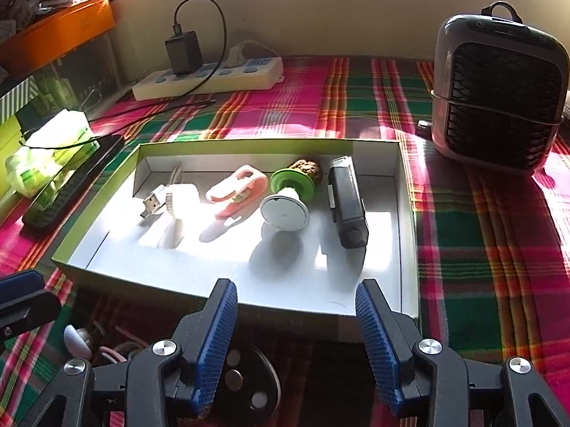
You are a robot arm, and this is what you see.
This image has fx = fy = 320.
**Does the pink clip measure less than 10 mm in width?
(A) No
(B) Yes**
A

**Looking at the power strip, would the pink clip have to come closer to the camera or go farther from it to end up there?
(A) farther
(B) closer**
A

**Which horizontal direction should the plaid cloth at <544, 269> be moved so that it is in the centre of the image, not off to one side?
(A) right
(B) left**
B

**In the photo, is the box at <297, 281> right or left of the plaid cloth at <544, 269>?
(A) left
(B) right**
A

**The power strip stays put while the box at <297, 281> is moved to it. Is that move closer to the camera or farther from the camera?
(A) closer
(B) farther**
B

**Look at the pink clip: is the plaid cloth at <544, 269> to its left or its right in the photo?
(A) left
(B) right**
B

